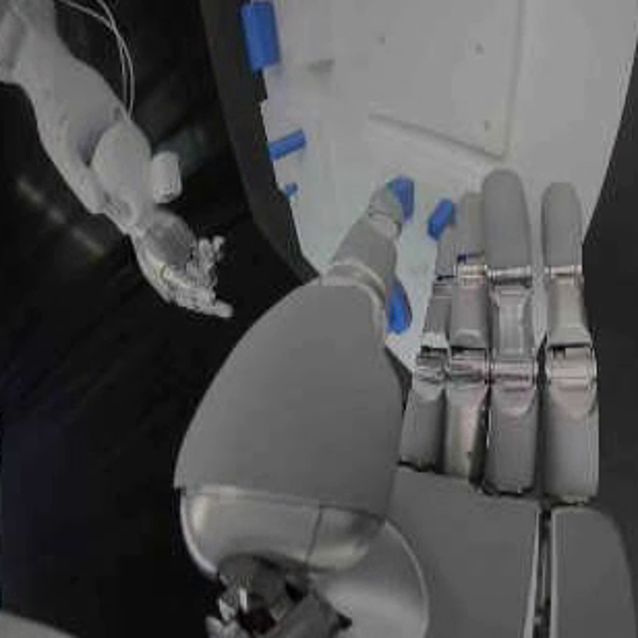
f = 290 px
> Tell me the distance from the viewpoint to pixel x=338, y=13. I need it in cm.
17.2
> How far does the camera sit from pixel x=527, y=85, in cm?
9.1
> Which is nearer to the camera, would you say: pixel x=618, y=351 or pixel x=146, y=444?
pixel x=618, y=351
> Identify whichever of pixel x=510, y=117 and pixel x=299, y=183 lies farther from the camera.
pixel x=299, y=183
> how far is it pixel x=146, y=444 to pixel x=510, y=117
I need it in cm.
116.4
